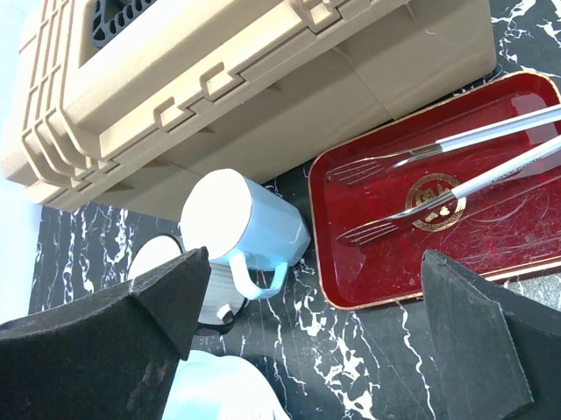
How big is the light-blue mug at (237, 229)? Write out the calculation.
True size ≈ 11.5 cm
Opposite edges: (189, 198), (291, 265)
Apparent size = √((291 − 189)² + (265 − 198)²) = 122 px
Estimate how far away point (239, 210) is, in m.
0.31
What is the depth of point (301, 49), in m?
0.25
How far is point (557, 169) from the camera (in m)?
0.30
